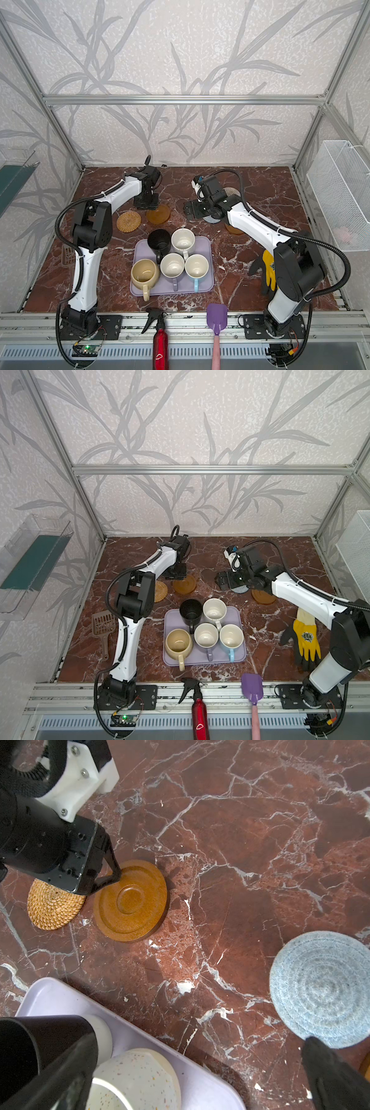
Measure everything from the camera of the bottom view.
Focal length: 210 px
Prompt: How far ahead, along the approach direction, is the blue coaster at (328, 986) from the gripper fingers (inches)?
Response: roughly 3.9 inches

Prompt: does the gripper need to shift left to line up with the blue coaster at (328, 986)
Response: no

